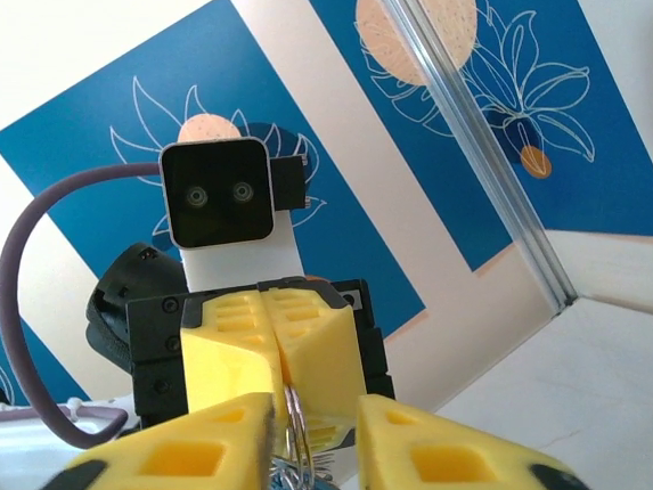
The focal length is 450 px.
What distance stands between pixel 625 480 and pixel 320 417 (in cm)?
53.9

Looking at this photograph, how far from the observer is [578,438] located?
0.556 m

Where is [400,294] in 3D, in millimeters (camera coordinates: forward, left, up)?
(790, -130, -87)

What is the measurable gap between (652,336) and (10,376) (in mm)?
936

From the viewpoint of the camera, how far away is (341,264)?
76.2 centimetres

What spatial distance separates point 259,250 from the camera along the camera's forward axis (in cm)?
19.1

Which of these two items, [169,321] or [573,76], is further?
[573,76]

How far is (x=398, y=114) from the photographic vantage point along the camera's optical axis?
76.7 centimetres

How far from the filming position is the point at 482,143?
776 mm

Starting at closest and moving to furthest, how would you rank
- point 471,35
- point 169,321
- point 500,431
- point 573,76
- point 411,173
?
1. point 169,321
2. point 573,76
3. point 500,431
4. point 471,35
5. point 411,173

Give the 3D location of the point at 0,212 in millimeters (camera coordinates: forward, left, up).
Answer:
(635, 478, 48)

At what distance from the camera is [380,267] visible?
778 millimetres

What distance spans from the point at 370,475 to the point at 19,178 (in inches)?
29.08

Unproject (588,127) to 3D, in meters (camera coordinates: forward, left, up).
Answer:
(0.593, -0.340, 0.153)

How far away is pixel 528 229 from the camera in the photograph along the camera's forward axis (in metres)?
0.813

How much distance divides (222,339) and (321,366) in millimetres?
26

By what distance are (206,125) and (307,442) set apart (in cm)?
66.6

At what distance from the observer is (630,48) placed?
48.6 centimetres

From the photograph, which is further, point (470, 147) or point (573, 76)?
point (470, 147)

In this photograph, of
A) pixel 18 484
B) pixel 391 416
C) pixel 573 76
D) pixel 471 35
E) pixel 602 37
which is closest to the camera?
pixel 391 416

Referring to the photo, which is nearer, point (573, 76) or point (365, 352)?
point (365, 352)

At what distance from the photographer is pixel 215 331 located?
11.9 cm

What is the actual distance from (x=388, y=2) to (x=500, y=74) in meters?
0.223
